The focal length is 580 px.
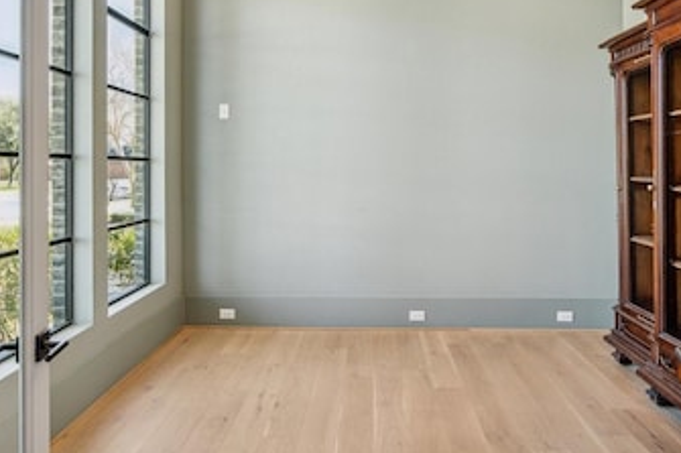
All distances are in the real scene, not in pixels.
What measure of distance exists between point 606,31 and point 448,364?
2839 millimetres

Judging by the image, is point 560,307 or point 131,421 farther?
point 560,307

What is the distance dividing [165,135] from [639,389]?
356 cm

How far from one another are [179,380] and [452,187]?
2.44m

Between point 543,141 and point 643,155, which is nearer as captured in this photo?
point 643,155

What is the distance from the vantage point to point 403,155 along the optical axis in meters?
4.58

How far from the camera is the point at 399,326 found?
4657 millimetres

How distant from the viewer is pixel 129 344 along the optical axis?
12.3 feet

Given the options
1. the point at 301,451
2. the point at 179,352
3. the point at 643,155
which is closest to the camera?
the point at 301,451

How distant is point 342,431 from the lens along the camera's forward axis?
115 inches

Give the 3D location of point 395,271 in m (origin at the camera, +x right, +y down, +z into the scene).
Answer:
(0.44, 0.34, 4.65)

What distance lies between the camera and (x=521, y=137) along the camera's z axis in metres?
4.51

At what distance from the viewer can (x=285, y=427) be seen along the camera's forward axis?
2.97 m

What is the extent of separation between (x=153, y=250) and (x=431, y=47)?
2.66 metres

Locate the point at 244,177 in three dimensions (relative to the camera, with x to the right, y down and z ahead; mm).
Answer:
(-767, -407, 4654)

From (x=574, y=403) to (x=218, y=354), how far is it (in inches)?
90.3

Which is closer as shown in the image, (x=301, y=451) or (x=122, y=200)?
(x=301, y=451)

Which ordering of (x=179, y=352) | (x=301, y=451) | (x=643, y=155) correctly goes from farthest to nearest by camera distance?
1. (x=179, y=352)
2. (x=643, y=155)
3. (x=301, y=451)

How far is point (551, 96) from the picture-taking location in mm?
4453

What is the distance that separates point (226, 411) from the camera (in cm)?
317

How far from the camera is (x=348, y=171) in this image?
4611 mm

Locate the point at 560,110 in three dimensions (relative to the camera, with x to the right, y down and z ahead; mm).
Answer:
(1736, -925, 4461)

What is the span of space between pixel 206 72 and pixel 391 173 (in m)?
1.70
